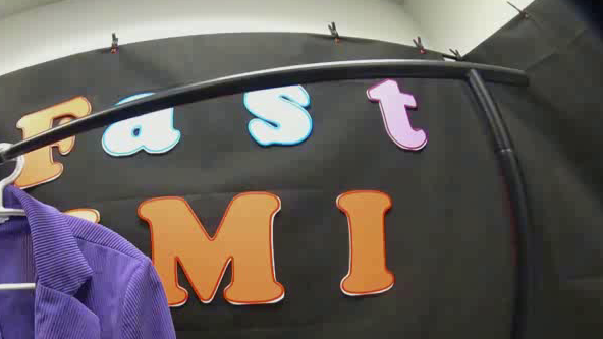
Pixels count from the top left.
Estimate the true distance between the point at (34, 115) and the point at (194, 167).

649 mm

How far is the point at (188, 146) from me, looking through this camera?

895 mm

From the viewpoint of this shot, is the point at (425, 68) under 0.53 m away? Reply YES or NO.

YES

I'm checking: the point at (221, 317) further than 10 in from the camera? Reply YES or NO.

YES

